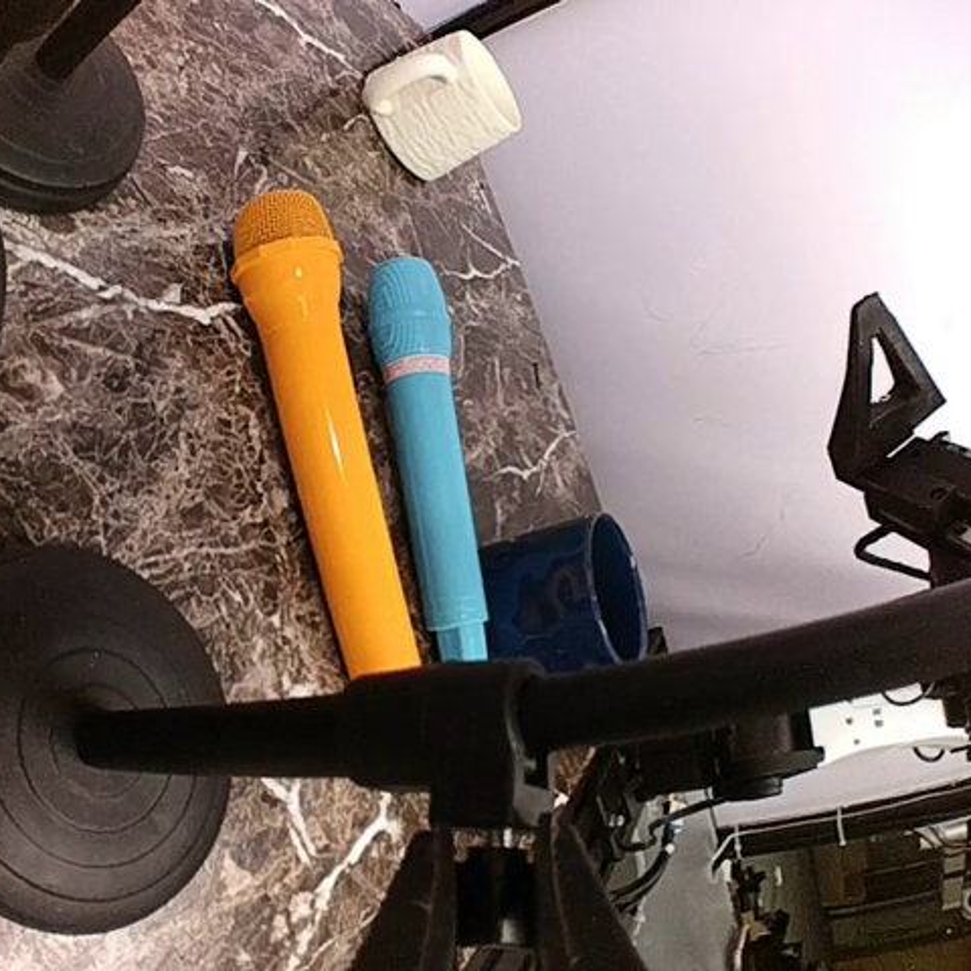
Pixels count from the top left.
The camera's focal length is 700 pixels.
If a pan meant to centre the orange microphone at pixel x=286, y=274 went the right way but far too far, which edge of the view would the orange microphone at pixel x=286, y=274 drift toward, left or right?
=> Right
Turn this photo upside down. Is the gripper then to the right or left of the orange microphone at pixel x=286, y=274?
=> Left
